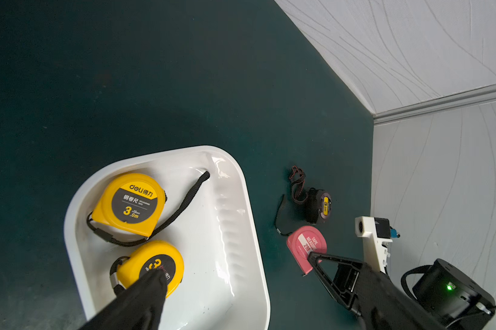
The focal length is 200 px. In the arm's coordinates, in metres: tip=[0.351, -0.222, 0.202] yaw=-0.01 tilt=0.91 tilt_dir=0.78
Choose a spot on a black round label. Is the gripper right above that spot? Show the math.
Black round label: at (160, 261)
Where the gripper would land: (155, 231)
Offset right in the picture ≈ 0.000 m
Offset up in the picture ≈ -0.025 m
Picture right, in the arm's axes = (cos(yaw), sin(yaw)) = (cos(-0.01), sin(-0.01)) = (1.000, -0.010)
Picture up, in the arm's axes = (-sin(yaw), cos(yaw)) = (0.010, 1.000)
Move = offset right * picture right + offset up * picture up = 0.000 * (1.000, -0.010) + (-0.025) * (0.010, 1.000) = (0.000, -0.025) m
Target = tip + move = (0.351, -0.222) + (0.000, -0.025) = (0.351, -0.247) m
Length of the move = sqrt(0.000^2 + (-0.025)^2) = 0.025 m
Lined up (within 0.02 m)? 0.025 >= 0.02, so no
